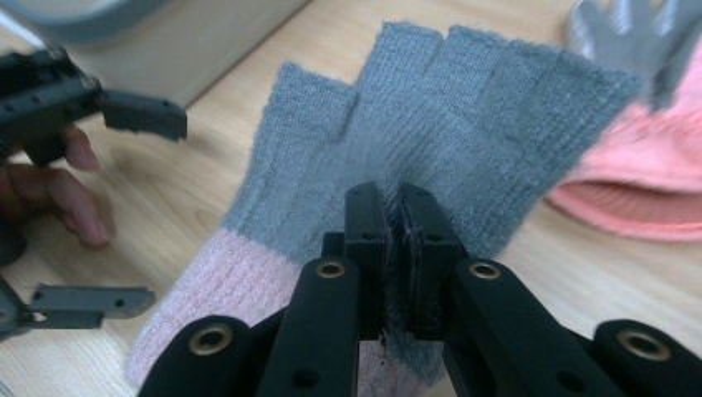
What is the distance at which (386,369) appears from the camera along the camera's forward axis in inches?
3.58

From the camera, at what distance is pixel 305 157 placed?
12.6cm

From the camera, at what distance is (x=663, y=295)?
18.5cm

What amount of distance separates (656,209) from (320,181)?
0.184 meters

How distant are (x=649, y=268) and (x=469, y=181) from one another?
0.158m

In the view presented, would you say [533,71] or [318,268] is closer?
[318,268]

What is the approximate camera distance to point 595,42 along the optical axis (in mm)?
237

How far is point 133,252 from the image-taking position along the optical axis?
21.7 centimetres

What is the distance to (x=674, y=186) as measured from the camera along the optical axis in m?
0.165

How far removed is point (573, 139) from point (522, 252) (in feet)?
0.397

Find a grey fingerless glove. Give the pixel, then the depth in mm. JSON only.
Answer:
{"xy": [464, 124], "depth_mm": 112}

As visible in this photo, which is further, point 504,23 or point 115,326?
point 504,23

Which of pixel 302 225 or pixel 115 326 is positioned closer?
pixel 302 225

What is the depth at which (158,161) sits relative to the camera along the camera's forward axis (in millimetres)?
249

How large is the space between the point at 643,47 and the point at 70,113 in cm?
33.4

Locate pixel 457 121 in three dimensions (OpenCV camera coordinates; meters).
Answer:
(0.034, -0.024, 0.113)

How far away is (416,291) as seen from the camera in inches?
3.06

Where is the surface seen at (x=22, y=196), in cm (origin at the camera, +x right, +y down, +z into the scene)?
(-18.7, -0.1, 20.4)
